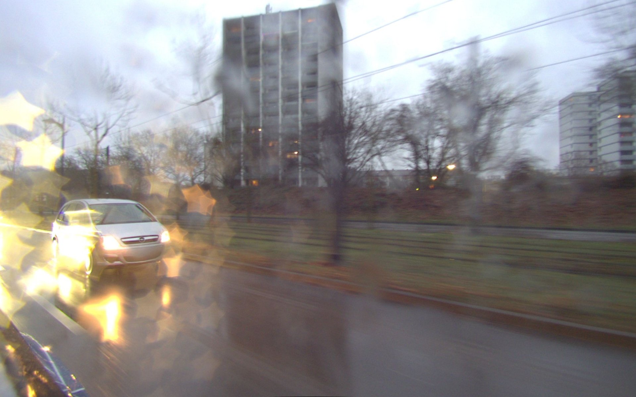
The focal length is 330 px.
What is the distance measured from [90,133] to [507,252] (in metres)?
18.5

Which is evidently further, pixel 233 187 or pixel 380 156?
pixel 233 187

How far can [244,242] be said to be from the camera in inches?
442

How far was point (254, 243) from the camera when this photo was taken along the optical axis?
36.4ft

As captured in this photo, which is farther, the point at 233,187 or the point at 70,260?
the point at 233,187

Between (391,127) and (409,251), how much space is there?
29.8 feet

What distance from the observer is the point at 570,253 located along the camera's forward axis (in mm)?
8312

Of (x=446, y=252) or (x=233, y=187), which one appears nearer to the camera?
(x=446, y=252)

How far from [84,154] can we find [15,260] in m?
40.6

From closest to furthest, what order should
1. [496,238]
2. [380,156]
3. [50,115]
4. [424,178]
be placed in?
[496,238] → [50,115] → [424,178] → [380,156]

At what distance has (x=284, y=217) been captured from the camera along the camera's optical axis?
32.1 meters

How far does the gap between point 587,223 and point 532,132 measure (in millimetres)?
7177

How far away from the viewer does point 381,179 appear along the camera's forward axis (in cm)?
3474

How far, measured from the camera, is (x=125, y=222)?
7724 mm

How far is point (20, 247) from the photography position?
11.6 m

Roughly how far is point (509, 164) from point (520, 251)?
2105 cm

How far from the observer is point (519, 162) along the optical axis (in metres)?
25.3

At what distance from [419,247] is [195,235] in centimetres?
932

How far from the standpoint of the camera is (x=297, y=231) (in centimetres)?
1627

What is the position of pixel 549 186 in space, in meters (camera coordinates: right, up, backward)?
(16.81, 0.77, -23.56)

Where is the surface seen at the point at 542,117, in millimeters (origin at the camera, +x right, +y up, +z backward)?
(15022, 5074, -21627)

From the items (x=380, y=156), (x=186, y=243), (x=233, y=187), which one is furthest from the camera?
(x=233, y=187)

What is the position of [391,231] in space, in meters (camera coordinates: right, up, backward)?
(3.79, -1.61, -15.96)
